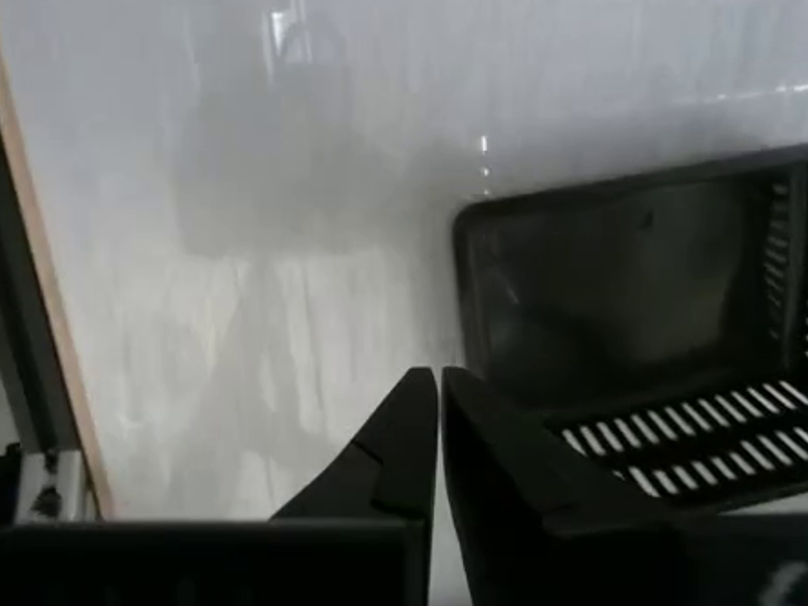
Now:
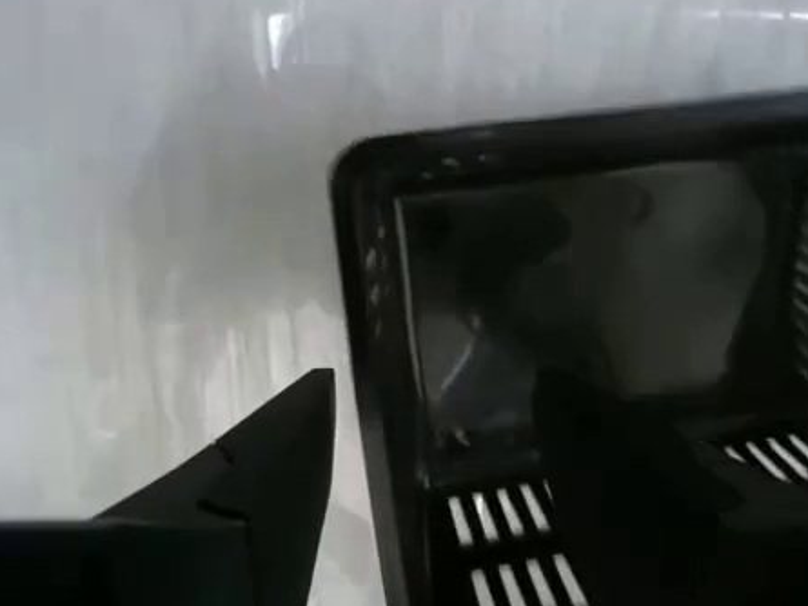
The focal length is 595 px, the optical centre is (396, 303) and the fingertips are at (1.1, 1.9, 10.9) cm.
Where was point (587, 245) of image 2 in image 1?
[606, 251]
